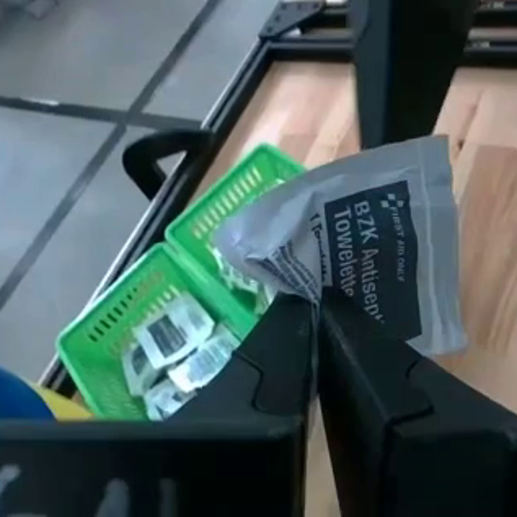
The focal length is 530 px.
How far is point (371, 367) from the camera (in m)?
0.072
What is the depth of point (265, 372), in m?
0.069
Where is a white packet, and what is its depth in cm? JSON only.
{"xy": [172, 335], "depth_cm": 40.5}
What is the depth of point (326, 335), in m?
0.089
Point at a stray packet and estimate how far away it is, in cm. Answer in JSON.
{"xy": [353, 230], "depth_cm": 10.5}
